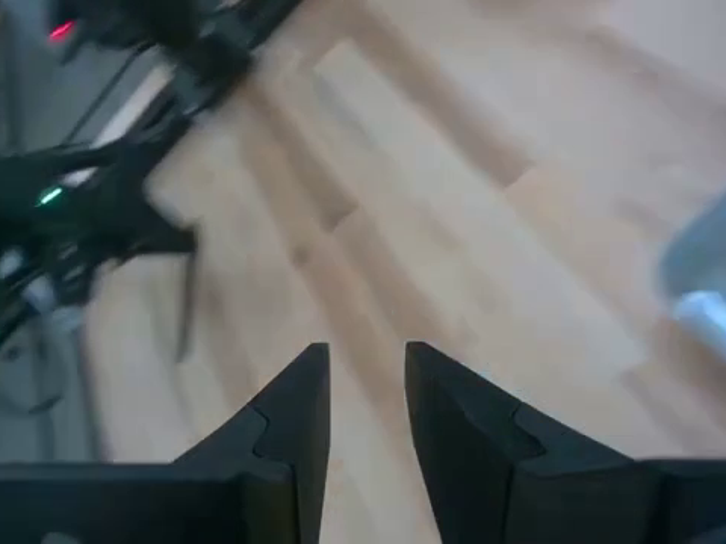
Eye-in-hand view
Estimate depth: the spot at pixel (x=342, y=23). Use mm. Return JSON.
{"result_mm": 526}
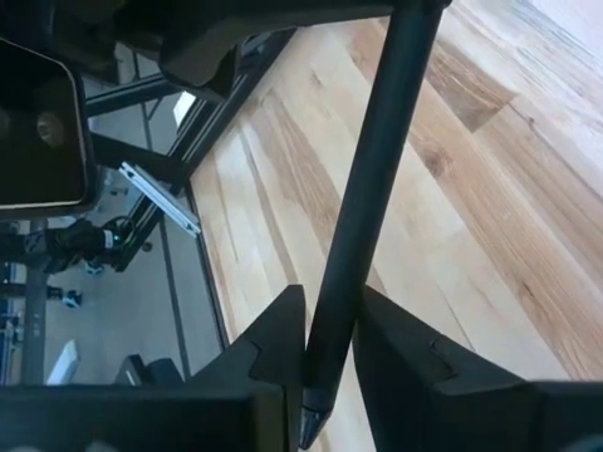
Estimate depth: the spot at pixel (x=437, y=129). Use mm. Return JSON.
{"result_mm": 347}
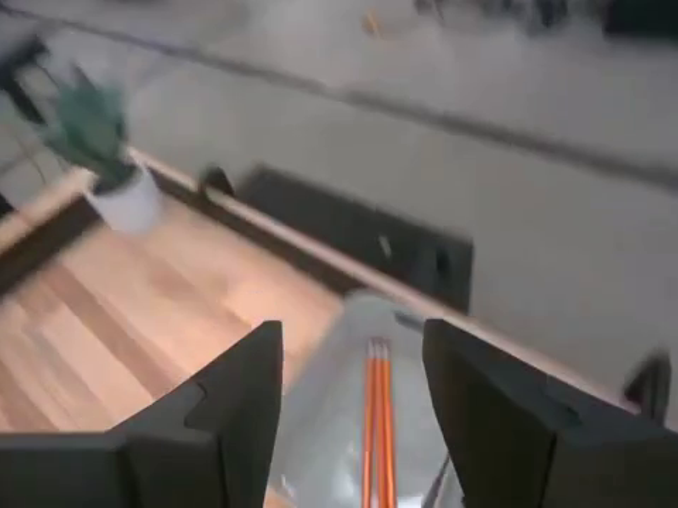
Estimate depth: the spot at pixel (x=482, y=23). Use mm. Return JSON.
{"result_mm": 2649}
